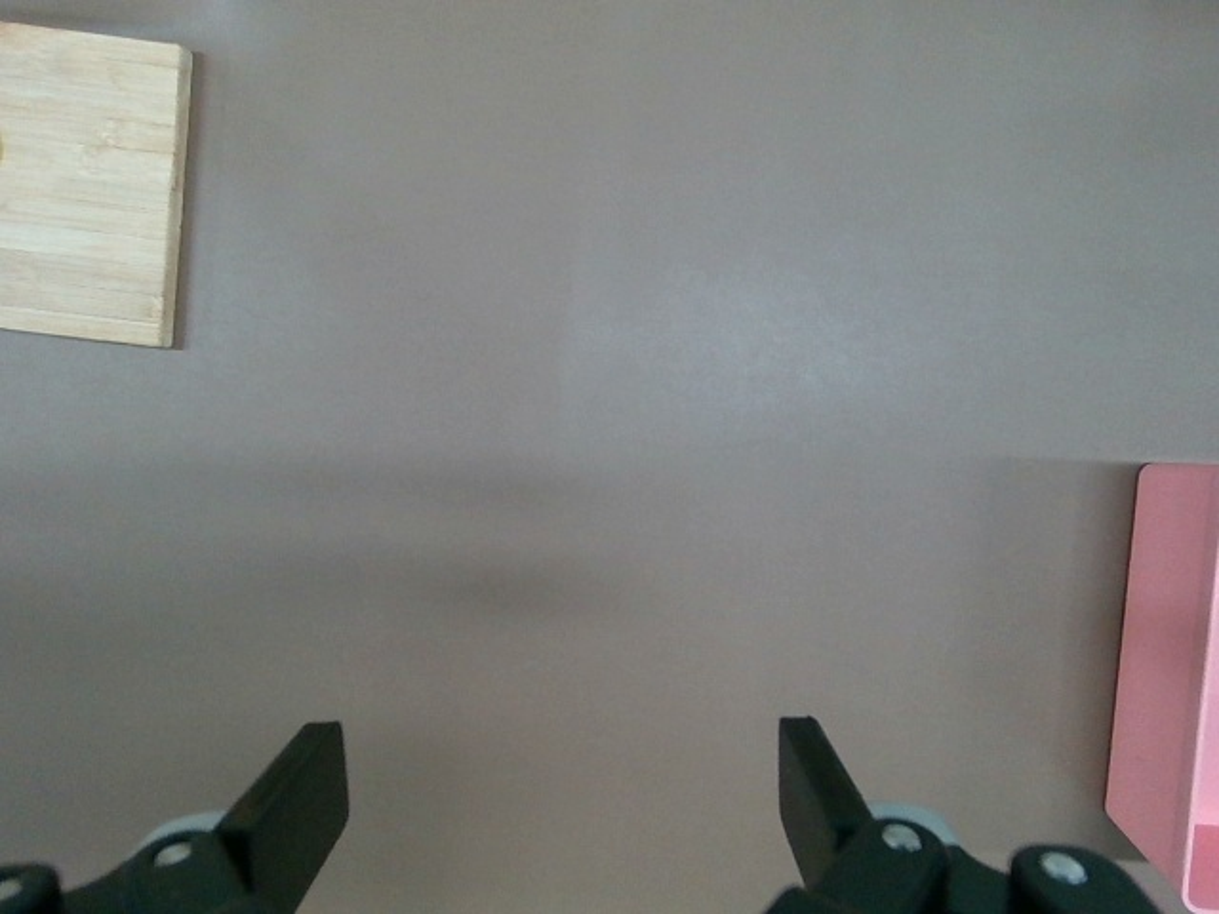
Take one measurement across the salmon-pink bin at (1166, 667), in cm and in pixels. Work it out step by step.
Actual span: about 30.1 cm
Edge pixels: (1161, 465), (1161, 871)
Span in pixels = 871 - 465 = 406 px
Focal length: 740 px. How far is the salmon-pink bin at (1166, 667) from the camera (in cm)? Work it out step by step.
Distance = focal length * actual span / span in pixels = 740 * 30.1 / 406 = 54.9 cm
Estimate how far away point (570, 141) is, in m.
0.589
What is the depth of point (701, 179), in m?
0.588
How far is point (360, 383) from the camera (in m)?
0.612
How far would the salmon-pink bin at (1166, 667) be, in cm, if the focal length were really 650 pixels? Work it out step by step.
Distance = focal length * actual span / span in pixels = 650 * 30.1 / 406 = 48.2 cm
